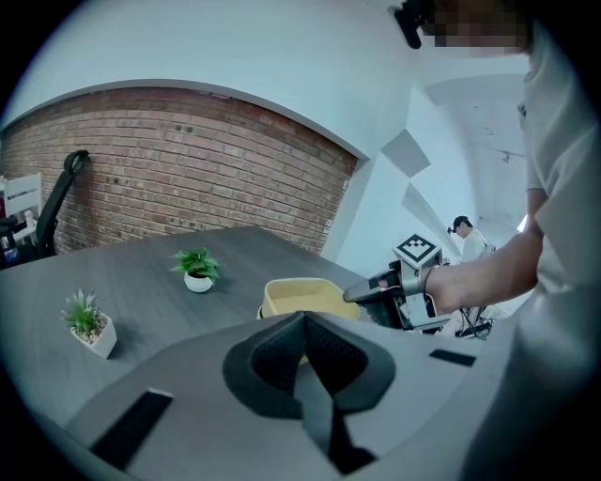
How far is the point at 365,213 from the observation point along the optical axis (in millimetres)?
889

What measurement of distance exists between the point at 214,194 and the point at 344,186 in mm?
871

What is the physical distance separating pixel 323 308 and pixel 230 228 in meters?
0.601

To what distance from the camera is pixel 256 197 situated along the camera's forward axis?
2.689 feet

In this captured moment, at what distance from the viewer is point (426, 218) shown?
4.603 feet

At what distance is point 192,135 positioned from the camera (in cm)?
55.3

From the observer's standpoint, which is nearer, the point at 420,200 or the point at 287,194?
the point at 287,194

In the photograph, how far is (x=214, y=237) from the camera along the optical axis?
0.523m

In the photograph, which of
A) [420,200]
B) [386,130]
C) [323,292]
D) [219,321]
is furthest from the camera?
[420,200]

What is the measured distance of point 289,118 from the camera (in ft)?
2.253

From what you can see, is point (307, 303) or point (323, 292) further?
point (323, 292)

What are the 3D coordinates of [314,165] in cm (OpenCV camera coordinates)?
(8.7, -49.8, 85.4)

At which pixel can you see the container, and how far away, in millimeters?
(296,296), 269 millimeters

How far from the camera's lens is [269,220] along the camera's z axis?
0.901 meters

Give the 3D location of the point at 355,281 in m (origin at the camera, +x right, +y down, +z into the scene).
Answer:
(0.243, 0.175, 0.594)

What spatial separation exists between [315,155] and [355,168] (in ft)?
1.068

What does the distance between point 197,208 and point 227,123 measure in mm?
515

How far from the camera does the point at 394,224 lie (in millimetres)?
1030
